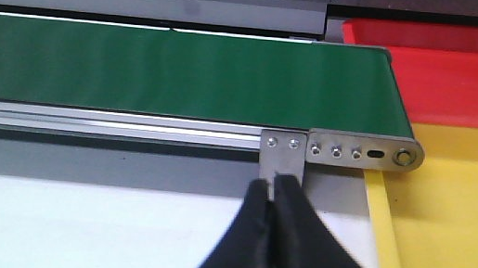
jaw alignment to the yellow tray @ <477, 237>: 145 millimetres right and 145 millimetres down
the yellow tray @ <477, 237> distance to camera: 330 millimetres
